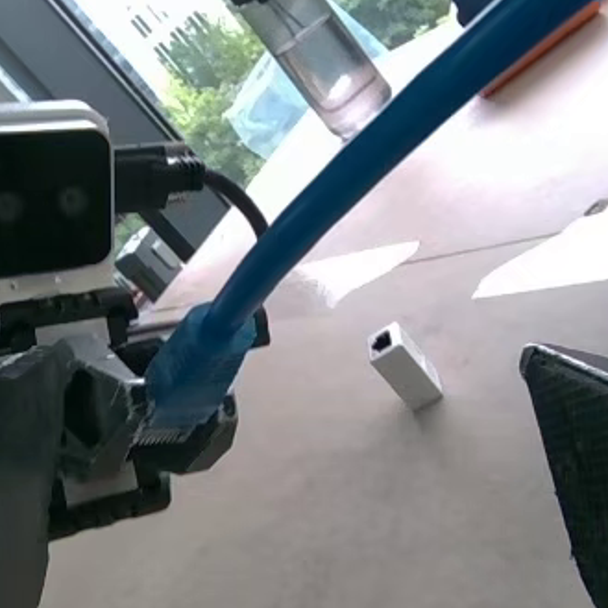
(1) The white coupler: how long?
Options: 8 centimetres | 4 centimetres
Solution: 4 centimetres
(2) The white coupler width?
Options: 3 centimetres | 2 centimetres
Solution: 2 centimetres
(3) What is the distance between the camera and the white coupler?
Options: 112 centimetres | 59 centimetres | 31 centimetres
Solution: 31 centimetres
